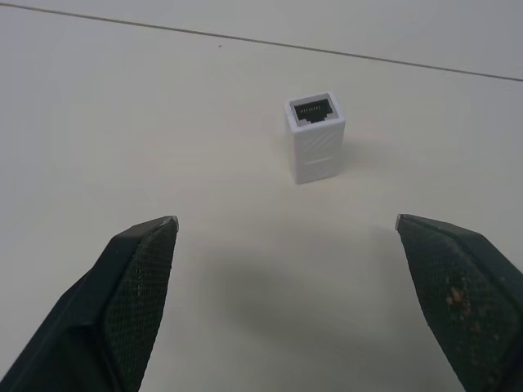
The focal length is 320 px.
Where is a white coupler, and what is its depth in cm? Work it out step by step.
Pixel: (315, 136)
Edge pixels: (291, 140), (343, 134)
Size in the image = √((343 − 291)² + (140 − 134)²) = 52 px
Real size ≈ 2.1 cm
Depth = focal length × real size / size in the image = 320 × 2.1 / 52 = 12.9 cm
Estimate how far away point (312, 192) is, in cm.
14.8
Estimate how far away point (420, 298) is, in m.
0.087
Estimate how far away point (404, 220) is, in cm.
9.9
